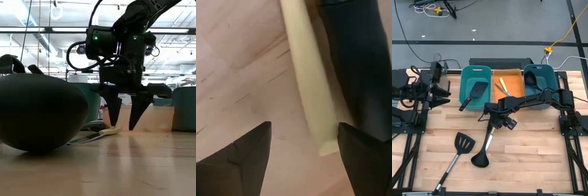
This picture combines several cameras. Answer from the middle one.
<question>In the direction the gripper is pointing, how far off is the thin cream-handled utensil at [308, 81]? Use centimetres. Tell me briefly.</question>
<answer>Something like 0.5 cm.</answer>
